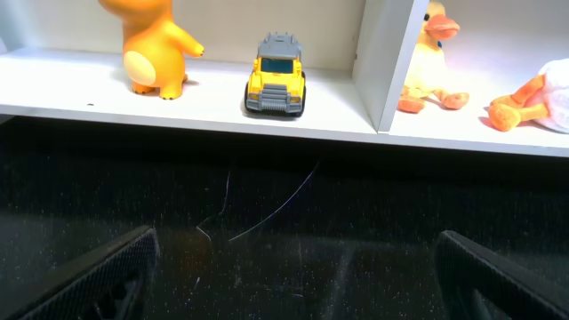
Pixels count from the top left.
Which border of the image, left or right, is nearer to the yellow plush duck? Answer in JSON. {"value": "right"}
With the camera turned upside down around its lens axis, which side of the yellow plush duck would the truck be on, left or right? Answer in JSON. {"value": "right"}
